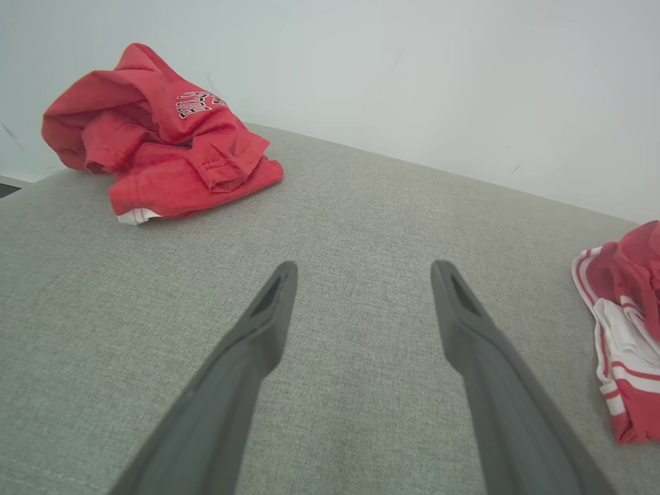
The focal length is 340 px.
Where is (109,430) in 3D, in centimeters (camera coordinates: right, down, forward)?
(-11.4, 9.5, 17.4)

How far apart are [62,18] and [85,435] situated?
2.489 ft

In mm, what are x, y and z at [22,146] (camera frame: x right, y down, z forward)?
(-672, -222, 766)

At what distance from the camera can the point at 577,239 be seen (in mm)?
354

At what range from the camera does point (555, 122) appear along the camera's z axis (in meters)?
0.556

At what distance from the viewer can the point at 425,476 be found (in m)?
0.168

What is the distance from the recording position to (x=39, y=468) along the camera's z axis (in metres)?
0.160

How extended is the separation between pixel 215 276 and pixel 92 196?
15.8 centimetres

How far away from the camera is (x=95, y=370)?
0.194 metres

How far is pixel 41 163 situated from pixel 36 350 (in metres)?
0.791

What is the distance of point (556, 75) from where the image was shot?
0.521 m

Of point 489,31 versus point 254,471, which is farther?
point 489,31

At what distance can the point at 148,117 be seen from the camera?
29.3 cm

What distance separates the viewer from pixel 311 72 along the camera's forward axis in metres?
0.593

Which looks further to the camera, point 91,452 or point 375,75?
point 375,75

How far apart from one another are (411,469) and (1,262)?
12.03 inches

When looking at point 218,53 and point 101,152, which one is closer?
point 101,152

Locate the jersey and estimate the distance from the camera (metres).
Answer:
(160, 137), 0.296 metres
